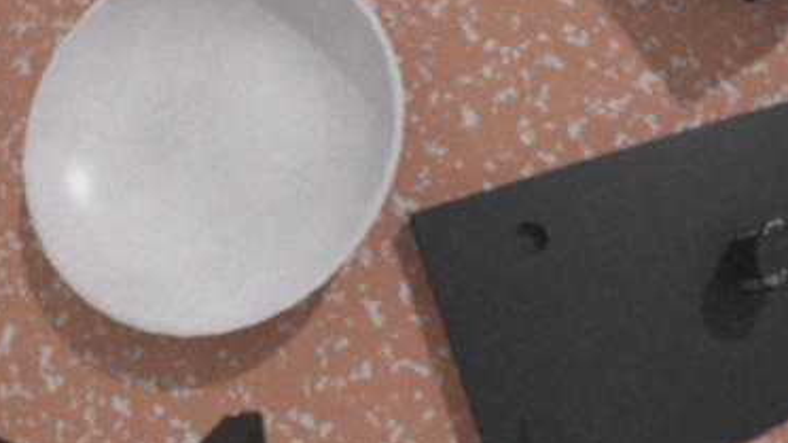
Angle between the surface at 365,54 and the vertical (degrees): 42 degrees
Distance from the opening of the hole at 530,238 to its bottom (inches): 0.2 inches
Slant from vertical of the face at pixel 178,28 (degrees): 60 degrees
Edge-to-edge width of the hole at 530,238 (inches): 0.5 inches
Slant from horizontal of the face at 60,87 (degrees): 51 degrees
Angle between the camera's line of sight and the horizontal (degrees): 81 degrees
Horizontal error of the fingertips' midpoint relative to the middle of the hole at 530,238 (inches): 3.0 inches
